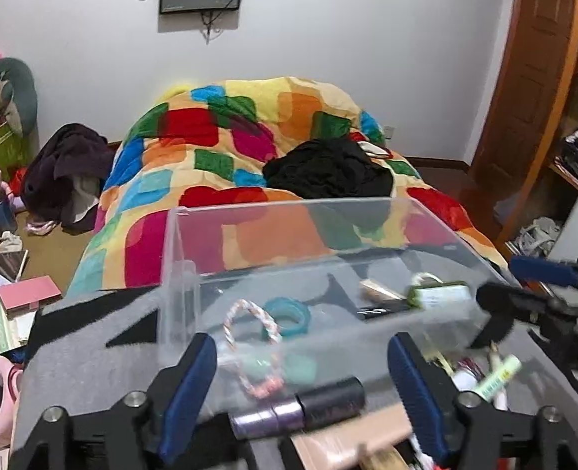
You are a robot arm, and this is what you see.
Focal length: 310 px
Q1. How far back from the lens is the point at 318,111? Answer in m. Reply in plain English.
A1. I'd estimate 0.875 meters.

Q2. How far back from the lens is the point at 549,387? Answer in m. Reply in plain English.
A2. I'd estimate 0.190 meters.

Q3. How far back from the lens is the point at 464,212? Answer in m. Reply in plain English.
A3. I'd estimate 0.699 meters.

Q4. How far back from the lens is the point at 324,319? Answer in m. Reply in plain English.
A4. I'd estimate 0.264 meters.

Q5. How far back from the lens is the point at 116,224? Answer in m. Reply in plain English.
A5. I'd estimate 0.492 meters.

